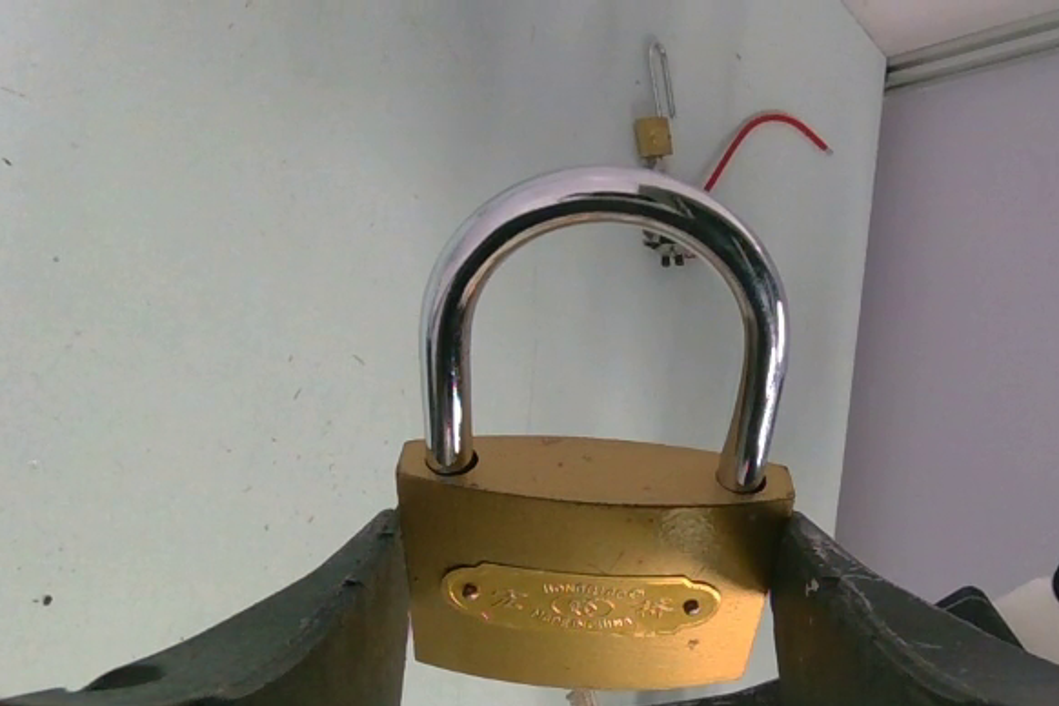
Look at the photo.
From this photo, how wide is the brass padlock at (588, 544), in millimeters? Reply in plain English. Just about 55 millimeters.
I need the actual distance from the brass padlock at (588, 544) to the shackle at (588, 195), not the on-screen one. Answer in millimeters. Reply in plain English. Best guess: 57 millimeters.
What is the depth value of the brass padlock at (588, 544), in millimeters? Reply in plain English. The depth is 131 millimeters.
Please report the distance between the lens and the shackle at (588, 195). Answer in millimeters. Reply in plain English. The shackle at (588, 195) sits about 105 millimeters away.
